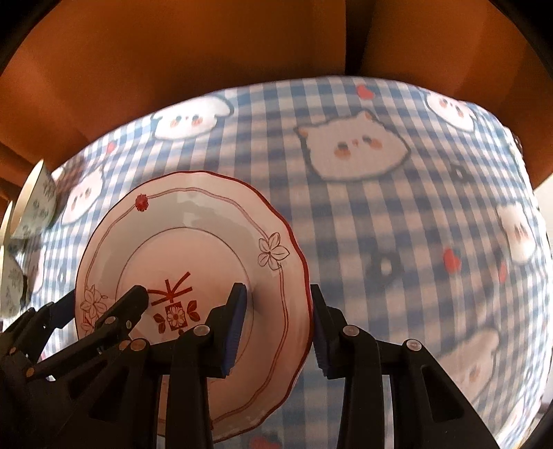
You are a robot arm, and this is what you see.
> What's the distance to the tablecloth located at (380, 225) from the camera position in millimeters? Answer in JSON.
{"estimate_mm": 140}
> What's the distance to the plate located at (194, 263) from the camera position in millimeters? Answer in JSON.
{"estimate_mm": 133}
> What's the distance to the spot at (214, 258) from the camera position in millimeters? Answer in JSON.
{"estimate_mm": 133}
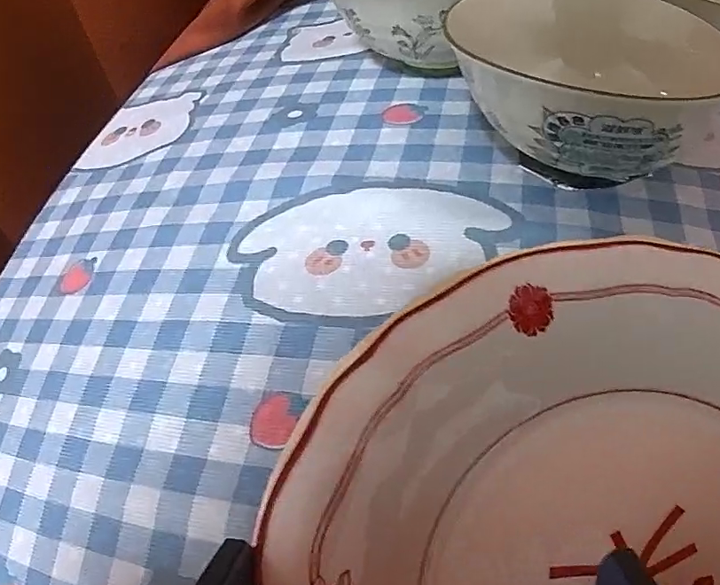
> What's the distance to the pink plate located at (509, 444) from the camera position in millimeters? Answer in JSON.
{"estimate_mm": 130}
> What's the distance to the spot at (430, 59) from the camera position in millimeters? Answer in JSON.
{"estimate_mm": 283}
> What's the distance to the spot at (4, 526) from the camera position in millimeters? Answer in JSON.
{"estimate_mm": 180}
